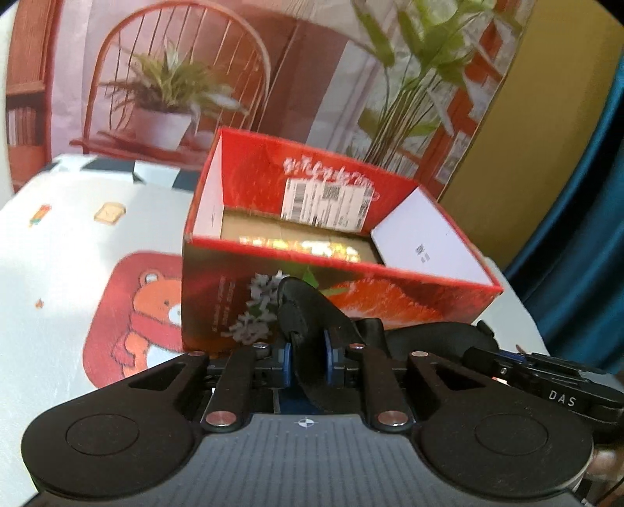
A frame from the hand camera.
**Question:** Say which is more distant from the camera: the surface at (323, 114) or the surface at (448, 235).
[A] the surface at (448, 235) [B] the surface at (323, 114)
**Answer:** B

**Question:** Estimate the camera's range to the surface at (280, 357).
[A] 9.9 cm [B] 5.8 cm
**Answer:** A

**Question:** How far away from the viewer does the surface at (194, 346) sit?
[A] 40.6 cm [B] 22.0 cm
**Answer:** B

**Question:** depth from camera for the surface at (257, 66)
[A] 20.6 cm [B] 9.7 cm [C] 93.6 cm [D] 43.9 cm
**Answer:** D

**Question:** Please report the distance between the lens and the surface at (363, 267).
[A] 30.2 cm [B] 11.3 cm [C] 49.4 cm [D] 18.4 cm
**Answer:** D

**Question:** Estimate the distance between the camera and the surface at (154, 208).
[A] 7.9 cm [B] 3.8 cm [C] 34.2 cm [D] 16.5 cm
**Answer:** C

